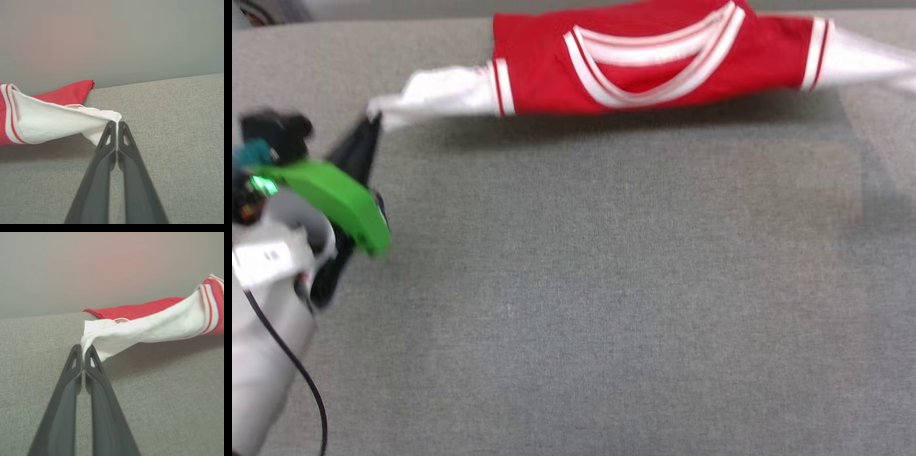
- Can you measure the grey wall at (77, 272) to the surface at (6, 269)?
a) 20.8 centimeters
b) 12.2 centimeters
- a
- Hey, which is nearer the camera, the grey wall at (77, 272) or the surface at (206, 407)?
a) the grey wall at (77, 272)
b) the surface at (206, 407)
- b
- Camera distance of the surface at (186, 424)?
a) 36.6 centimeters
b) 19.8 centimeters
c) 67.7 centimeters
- b
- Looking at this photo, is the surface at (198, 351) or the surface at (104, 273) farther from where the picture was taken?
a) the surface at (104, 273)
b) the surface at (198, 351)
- a
